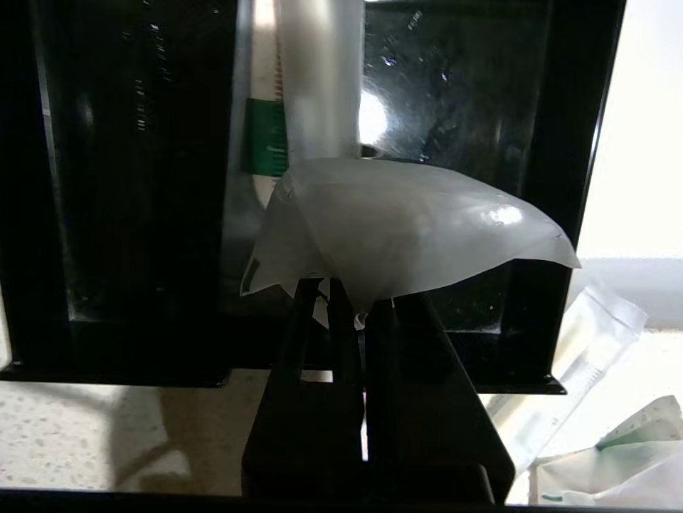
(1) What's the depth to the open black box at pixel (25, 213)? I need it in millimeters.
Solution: 164 millimeters.
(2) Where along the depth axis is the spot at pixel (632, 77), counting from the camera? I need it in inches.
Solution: 7.6 inches.
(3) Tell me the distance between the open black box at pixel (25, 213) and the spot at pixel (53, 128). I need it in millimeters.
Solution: 36 millimeters.
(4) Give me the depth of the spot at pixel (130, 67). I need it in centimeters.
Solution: 17.2 centimeters.
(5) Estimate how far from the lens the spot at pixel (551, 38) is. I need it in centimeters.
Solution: 17.5 centimeters.
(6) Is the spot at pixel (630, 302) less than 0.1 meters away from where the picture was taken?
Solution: No.
